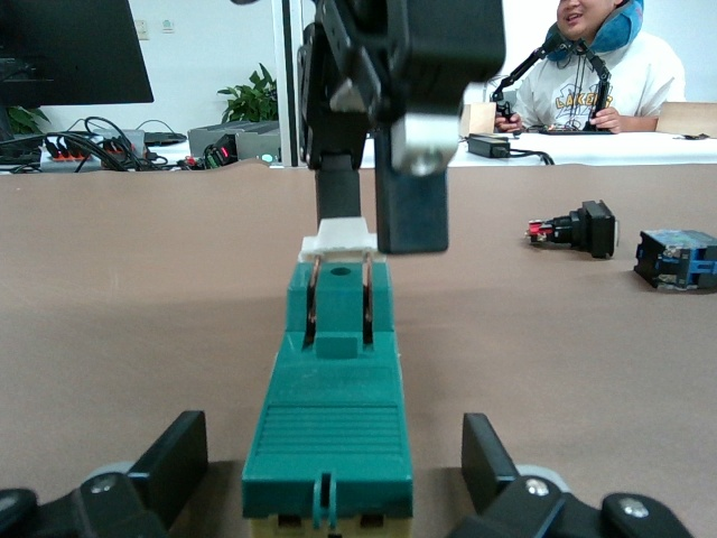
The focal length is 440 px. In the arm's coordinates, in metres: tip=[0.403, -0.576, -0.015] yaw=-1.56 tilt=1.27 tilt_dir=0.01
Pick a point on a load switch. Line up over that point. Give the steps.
Load switch: pixel (331, 405)
Spot straight below the gripper: (334, 438)
Gap right in the image ~ 0.002 m
Gap up in the image ~ -0.024 m (measured in the arm's xy plane; from this camera angle, the point appears above the landing spot)
Image right, in the arm's axes = (cos(yaw), sin(yaw)) = (cos(-1.56), sin(-1.56)) = (0.011, -1.000)
Image up, in the arm's axes = (-sin(yaw), cos(yaw)) = (1.000, 0.011)
Move = gap right * image right + gap up * image up = 0.002 * (0.011, -1.000) + (-0.024) * (1.000, 0.011) = (-0.024, -0.002) m
Goal = tip + move = (0.403, -0.576) + (-0.024, -0.002) = (0.379, -0.578) m
Distance to move = sqrt((-0.024)**2 + (-0.002)**2) = 0.024 m
Lined up before moving (within 0.02 m)? 0.024 >= 0.02, so no
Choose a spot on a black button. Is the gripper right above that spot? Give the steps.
Black button: pixel (583, 228)
Spot straight below the gripper: (334, 438)
Gap right in the image ~ 0.180 m
Gap up in the image ~ 0.191 m
Image right, in the arm's axes = (cos(yaw), sin(yaw)) = (cos(-1.56), sin(-1.56)) = (0.011, -1.000)
Image up, in the arm's axes = (-sin(yaw), cos(yaw)) = (1.000, 0.011)
Move = gap right * image right + gap up * image up = 0.180 * (0.011, -1.000) + 0.191 * (1.000, 0.011) = (0.193, -0.178) m
Goal = tip + move = (0.403, -0.576) + (0.193, -0.178) = (0.596, -0.754) m
Distance to move = sqrt(0.193**2 + (-0.178)**2) = 0.263 m
Lined up (within 0.02 m)? 0.263 >= 0.02, so no
